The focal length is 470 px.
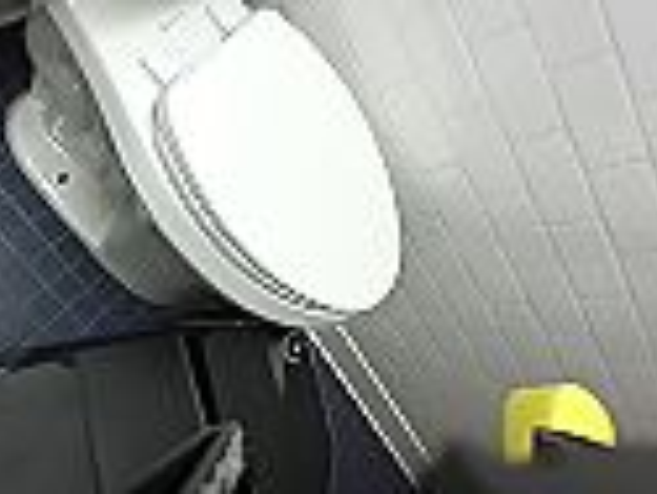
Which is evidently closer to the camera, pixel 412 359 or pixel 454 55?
pixel 454 55

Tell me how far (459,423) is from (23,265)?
1044mm

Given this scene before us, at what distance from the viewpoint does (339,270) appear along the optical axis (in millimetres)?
672

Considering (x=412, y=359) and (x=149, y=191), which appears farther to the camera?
(x=412, y=359)

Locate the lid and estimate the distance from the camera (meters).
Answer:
[281,170], 0.611 meters

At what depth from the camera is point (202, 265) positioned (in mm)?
567

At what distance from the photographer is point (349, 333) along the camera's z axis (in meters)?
1.210

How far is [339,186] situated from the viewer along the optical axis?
700mm

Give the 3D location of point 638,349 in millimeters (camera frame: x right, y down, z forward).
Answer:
(519, 173, 822)

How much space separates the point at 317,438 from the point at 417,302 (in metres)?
0.365

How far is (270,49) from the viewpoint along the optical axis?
643 millimetres

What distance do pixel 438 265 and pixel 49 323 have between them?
2.357 feet

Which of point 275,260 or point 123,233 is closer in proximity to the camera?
point 275,260

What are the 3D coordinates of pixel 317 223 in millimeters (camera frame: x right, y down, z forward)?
(-15, -32, 652)

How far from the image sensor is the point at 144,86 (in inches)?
20.34

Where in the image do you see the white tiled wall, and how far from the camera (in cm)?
(596, 170), 68.3 cm

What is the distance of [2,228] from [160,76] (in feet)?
1.496

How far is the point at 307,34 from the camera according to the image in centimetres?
77.1

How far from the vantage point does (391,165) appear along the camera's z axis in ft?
2.763
